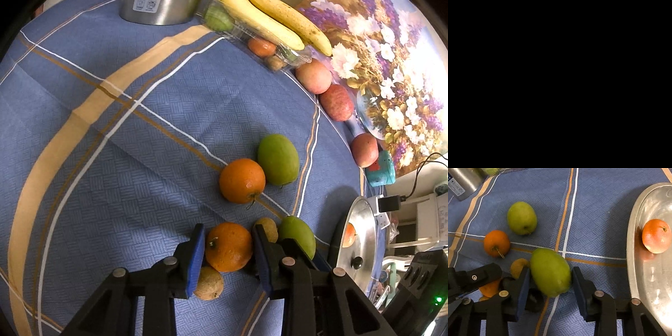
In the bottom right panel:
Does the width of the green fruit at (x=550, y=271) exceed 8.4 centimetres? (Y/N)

N

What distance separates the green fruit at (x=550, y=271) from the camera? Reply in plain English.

The green fruit at (x=550, y=271) is at a depth of 0.106 metres.

